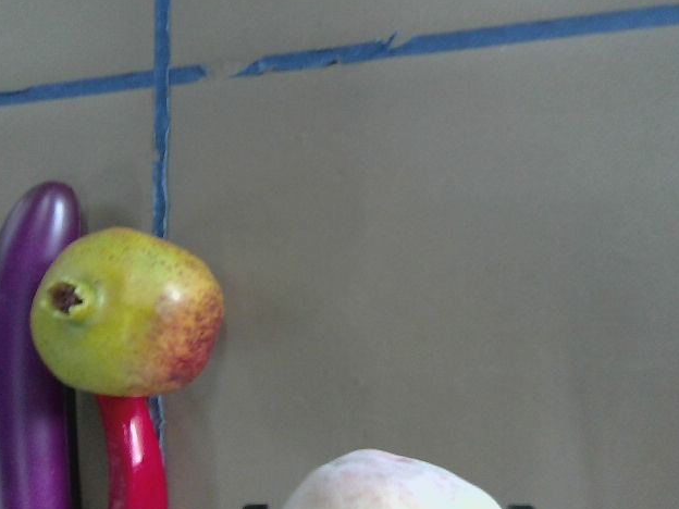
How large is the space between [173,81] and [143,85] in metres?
0.019

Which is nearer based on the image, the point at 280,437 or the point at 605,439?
the point at 605,439

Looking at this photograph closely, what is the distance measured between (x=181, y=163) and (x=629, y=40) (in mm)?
239

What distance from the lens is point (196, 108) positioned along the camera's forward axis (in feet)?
0.931

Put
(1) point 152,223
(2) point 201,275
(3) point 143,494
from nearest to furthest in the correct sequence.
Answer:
1. (2) point 201,275
2. (3) point 143,494
3. (1) point 152,223

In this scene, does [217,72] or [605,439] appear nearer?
[605,439]

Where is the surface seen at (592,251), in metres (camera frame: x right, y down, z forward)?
(0.120, -0.001, 0.238)

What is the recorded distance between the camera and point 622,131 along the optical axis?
0.240 metres

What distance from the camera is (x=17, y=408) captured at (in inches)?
9.81

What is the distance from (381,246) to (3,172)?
0.234m

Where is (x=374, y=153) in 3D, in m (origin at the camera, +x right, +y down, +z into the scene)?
(0.018, -0.053, 0.262)

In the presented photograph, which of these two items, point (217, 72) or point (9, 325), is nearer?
point (9, 325)

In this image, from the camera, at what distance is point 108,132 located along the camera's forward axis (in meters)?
0.293

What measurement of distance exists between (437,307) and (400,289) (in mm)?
20

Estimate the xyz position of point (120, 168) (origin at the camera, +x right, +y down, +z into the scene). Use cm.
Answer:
(-12.6, -5.0, 29.0)

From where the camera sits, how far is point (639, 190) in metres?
0.236

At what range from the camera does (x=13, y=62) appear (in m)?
0.310

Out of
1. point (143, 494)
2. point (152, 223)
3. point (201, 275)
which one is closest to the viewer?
point (201, 275)

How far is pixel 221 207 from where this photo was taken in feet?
0.906

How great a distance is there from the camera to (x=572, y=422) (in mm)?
234

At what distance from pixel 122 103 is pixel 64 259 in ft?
0.400

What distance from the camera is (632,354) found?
23.1cm

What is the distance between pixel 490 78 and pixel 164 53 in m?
0.182
